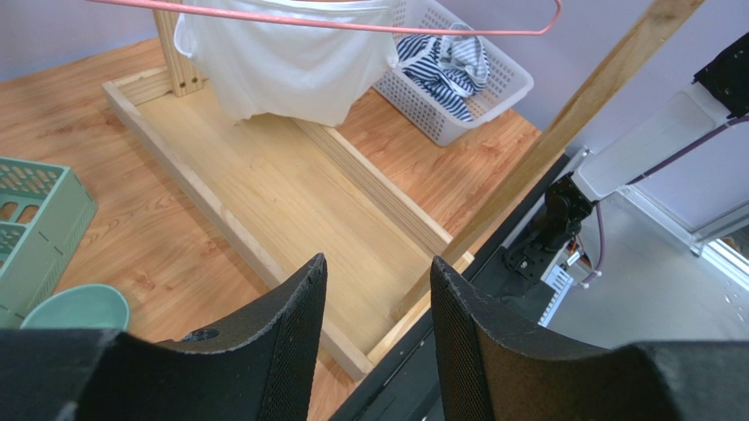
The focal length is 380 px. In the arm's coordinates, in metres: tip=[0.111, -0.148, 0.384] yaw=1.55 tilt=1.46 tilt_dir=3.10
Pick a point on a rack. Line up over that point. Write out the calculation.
Rack: pixel (378, 260)
Going straight down, the gripper lands at: (306, 397)
Gap right in the image ≈ 0.084 m
Gap up in the image ≈ 0.193 m
Image right, in the arm's axes = (cos(yaw), sin(yaw)) = (cos(1.55), sin(1.55)) = (0.021, 1.000)
Image up, in the arm's axes = (-sin(yaw), cos(yaw)) = (-1.000, 0.021)
Move = gap right · image right + gap up · image up = 0.084 · (0.021, 1.000) + 0.193 · (-1.000, 0.021) = (-0.191, 0.088) m
Target = tip + move = (0.111, -0.148) + (-0.191, 0.088) = (-0.080, -0.060) m
Distance to move = √((-0.191)² + 0.088²) = 0.210 m
Lined up before the move (within 0.02 m)? 0.210 ≥ 0.02, so no
